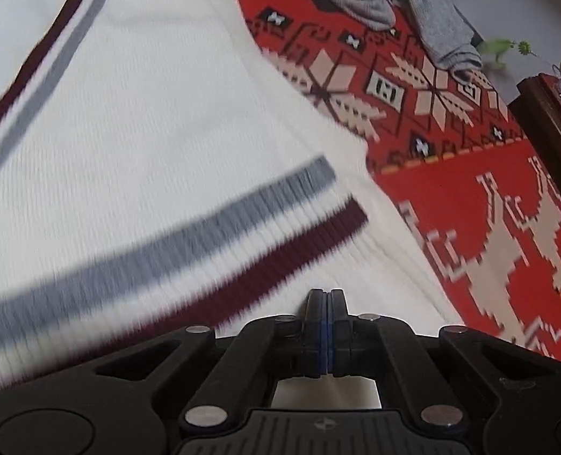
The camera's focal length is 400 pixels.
1. need distance the spot at pixel column 45, row 220 to the spot at pixel column 425, row 318
Answer in cm. Answer in JSON.
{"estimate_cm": 18}
2. If you measured from the camera, would the spot at pixel column 45, row 220 or the spot at pixel column 310, row 164 be closer? Answer in JSON.
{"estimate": "spot at pixel column 45, row 220"}
3. How far away does the spot at pixel column 424, row 360 sit from the point where this was shot, in cm? Answer in JSON.
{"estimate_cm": 8}
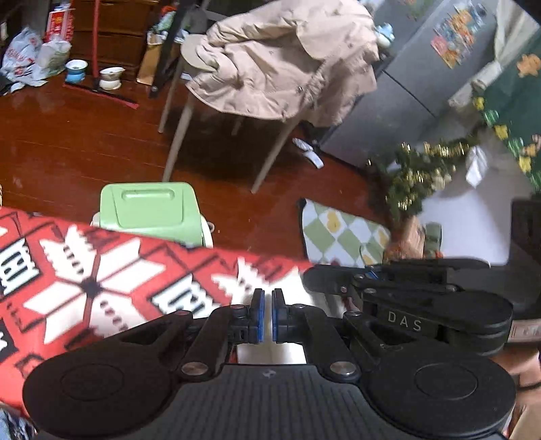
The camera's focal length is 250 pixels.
4. need distance the spot at pixel column 127, row 158 to the spot at pixel column 136, row 280
Answer in cm. Answer in JSON.
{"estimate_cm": 85}
5. If you measured from the camera, would the spot at pixel column 127, row 158 or the spot at pixel column 435, row 249 be closer? Answer in JSON.
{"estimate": "spot at pixel column 127, row 158"}
6. How far away does the spot at pixel column 136, row 280 sit from the point where this was shot, in cm? Answer in JSON.
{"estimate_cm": 15}
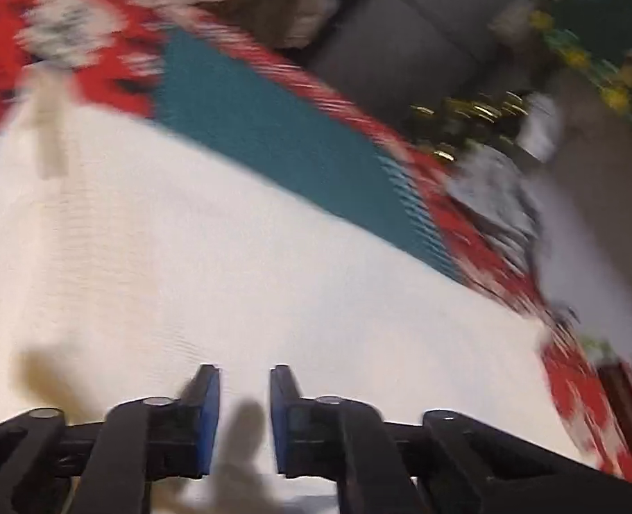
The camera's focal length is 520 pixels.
7. need distance the spot at pixel column 596, row 42 to the spot at pixel column 501, row 85
Answer in cm. Answer in JSON.
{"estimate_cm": 45}
8. If you measured from the camera, would the spot at pixel column 596, row 42 or the spot at pixel column 352, row 75 be closer? Answer in JSON.
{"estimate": "spot at pixel column 596, row 42"}
9. How far away does the spot at pixel column 275, row 27 sit from the point where this was shot, in cm? Answer in JSON.
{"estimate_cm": 117}
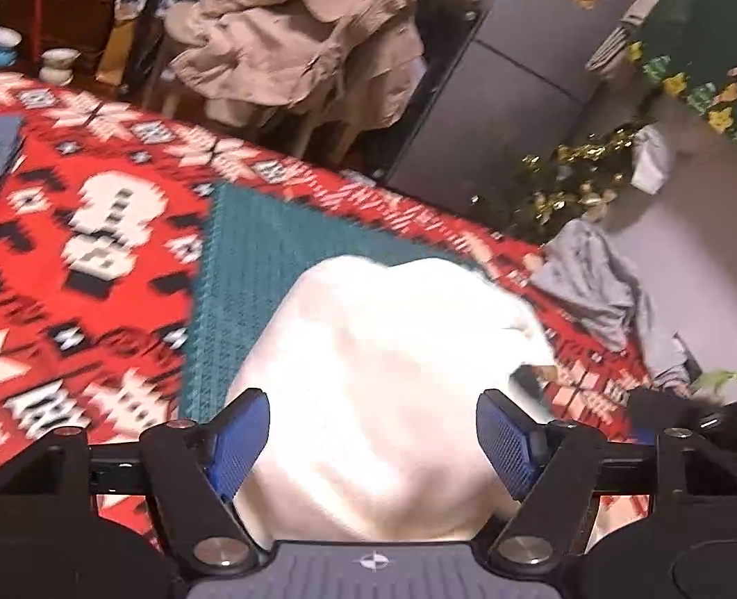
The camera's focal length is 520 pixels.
10. need distance the spot at pixel column 668, row 51 to the spot at pixel column 226, row 159
Answer in cm. Answer in JSON.
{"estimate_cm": 130}
11. If you measured from the camera, would the spot at pixel column 113, row 317 or the spot at pixel column 226, row 159 be closer? Answer in JSON.
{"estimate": "spot at pixel column 113, row 317"}
12. How far away does the spot at pixel column 668, row 51 sit from the point where this was shot, in cm? Answer in JSON.
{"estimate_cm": 115}
